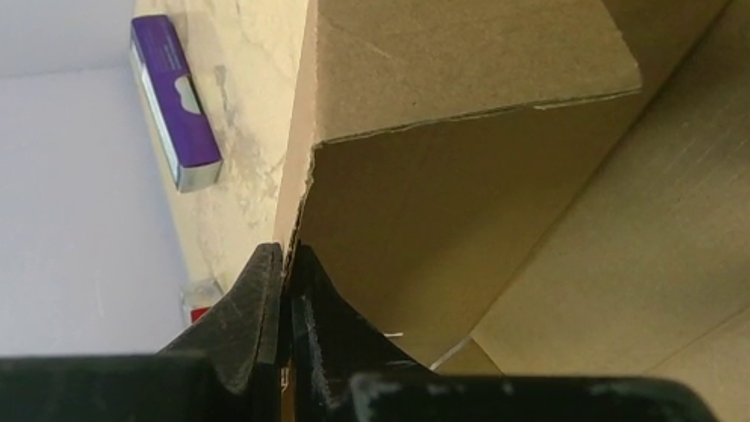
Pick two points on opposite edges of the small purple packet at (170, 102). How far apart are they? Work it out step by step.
Actual span ≈ 4.8 cm
Opposite edges: (150, 110), (195, 93)
Span in pixels = √((195 − 150)² + (110 − 93)²) = 48 px
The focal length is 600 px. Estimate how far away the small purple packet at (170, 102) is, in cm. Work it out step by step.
Distance = focal length × actual span / span in pixels = 600 × 4.8 / 48 = 60.0 cm
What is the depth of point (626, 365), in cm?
19.2
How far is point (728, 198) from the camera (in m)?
0.152
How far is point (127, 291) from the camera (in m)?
0.797
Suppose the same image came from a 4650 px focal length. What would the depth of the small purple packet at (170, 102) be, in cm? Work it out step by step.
Distance = focal length × actual span / span in pixels = 4650 × 4.8 / 48 = 465.0 cm
